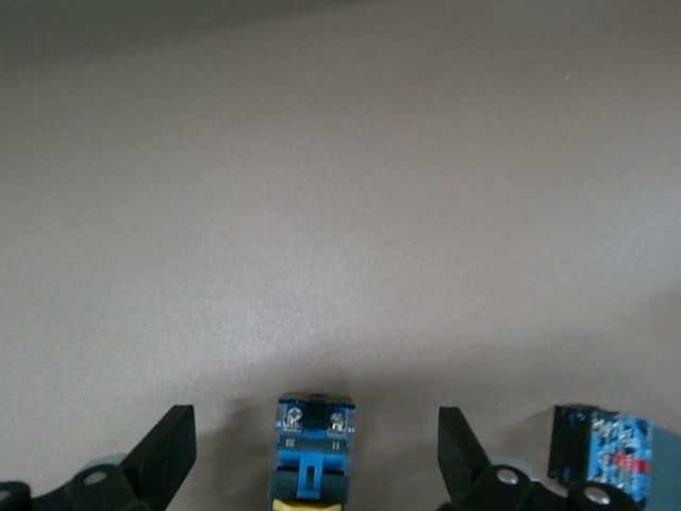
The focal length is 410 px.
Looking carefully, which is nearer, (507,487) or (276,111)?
(507,487)

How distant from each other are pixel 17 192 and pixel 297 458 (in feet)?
0.579

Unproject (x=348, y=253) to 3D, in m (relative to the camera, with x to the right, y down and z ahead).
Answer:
(0.002, -0.003, 0.195)

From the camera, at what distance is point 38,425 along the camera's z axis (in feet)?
0.561

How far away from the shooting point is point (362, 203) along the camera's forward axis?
20.1 cm

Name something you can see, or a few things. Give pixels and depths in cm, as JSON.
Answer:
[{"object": "blue-bodied button", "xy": [311, 452], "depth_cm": 14.6}]

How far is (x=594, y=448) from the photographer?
0.526 ft

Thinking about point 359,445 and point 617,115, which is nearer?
point 359,445

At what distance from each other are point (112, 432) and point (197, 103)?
0.157m

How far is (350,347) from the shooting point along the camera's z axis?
186 mm

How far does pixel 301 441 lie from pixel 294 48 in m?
0.190

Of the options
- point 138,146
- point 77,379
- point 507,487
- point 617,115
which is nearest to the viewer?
point 507,487

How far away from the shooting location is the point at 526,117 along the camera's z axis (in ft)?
0.712

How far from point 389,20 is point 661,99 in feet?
0.510

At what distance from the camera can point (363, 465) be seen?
0.575 feet

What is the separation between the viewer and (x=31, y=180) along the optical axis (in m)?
0.193

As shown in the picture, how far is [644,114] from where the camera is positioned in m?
0.222

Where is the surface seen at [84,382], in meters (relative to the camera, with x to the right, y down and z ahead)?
(-0.111, 0.053, 0.176)
